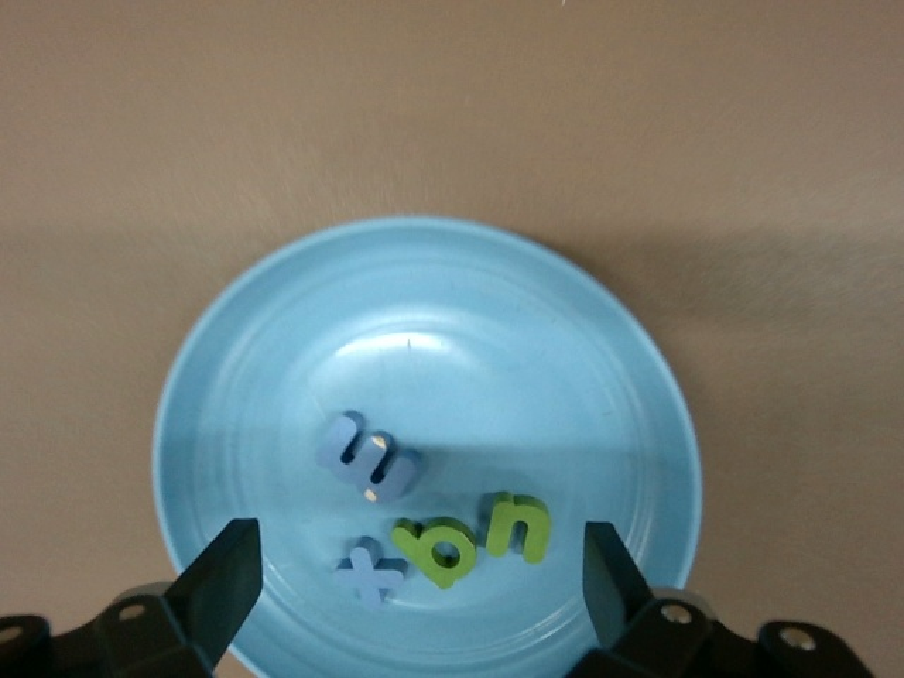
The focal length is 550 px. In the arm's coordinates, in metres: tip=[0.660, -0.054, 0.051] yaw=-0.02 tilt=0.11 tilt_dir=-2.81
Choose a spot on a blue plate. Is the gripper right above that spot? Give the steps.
Blue plate: at (475, 346)
Going straight down, the gripper lands at: (444, 484)
Error right in the image ≈ 0.013 m
Error up in the image ≈ 0.055 m
Image right, in the arm's axes = (cos(yaw), sin(yaw)) = (cos(-0.02), sin(-0.02)) = (1.000, -0.020)
Image up, in the arm's axes = (-sin(yaw), cos(yaw)) = (0.020, 1.000)
Move = error right * image right + error up * image up = 0.013 * (1.000, -0.020) + 0.055 * (0.020, 1.000) = (0.014, 0.055) m
New position = tip + move = (0.660, -0.054) + (0.014, 0.055) = (0.674, 0.001) m
Distance to move = sqrt(0.014^2 + 0.055^2) = 0.057 m
Lined up (within 0.02 m)? 0.057 >= 0.02, so no
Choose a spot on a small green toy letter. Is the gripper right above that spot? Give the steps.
Small green toy letter: at (415, 540)
Going straight down, the gripper lands at: (444, 484)
Error right in the image ≈ -0.011 m
Error up in the image ≈ -0.021 m
Image right, in the arm's axes = (cos(yaw), sin(yaw)) = (cos(-0.02), sin(-0.02)) = (1.000, -0.020)
Image up, in the arm's axes = (-sin(yaw), cos(yaw)) = (0.020, 1.000)
Move = error right * image right + error up * image up = -0.011 * (1.000, -0.020) + (-0.021) * (0.020, 1.000) = (-0.011, -0.021) m
New position = tip + move = (0.660, -0.054) + (-0.011, -0.021) = (0.649, -0.075) m
Distance to move = sqrt((-0.011)^2 + (-0.021)^2) = 0.024 m
Lined up (within 0.02 m)? 0.024 >= 0.02, so no
